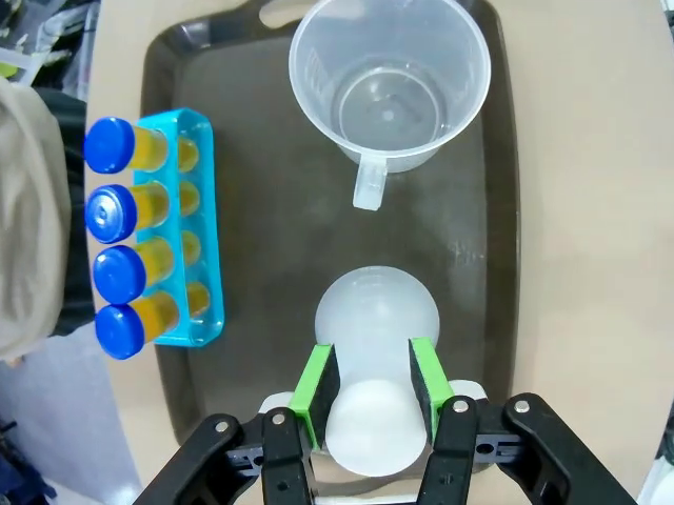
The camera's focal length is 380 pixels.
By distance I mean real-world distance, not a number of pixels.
Query: Can you measure point (28, 411) to point (50, 116)?
Result: 86.6 inches
Query: Can you measure point (364, 150) to point (607, 141)?
Result: 9.2 inches
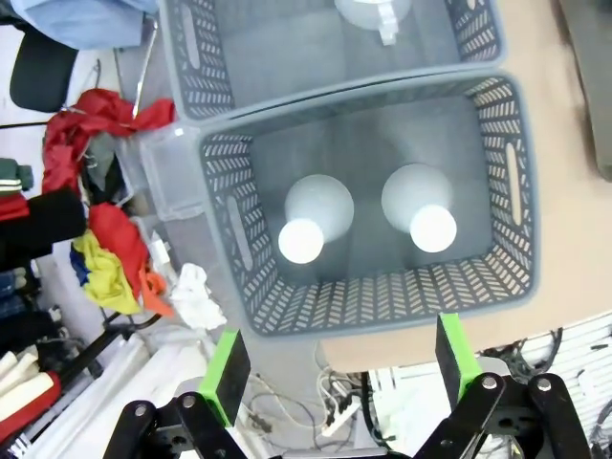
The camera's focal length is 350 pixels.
Query: Can you measure point (460, 391) to point (411, 116)?
Result: 13.9 inches
Query: Can you measure point (42, 340) to point (321, 85)?
Result: 87.0 inches
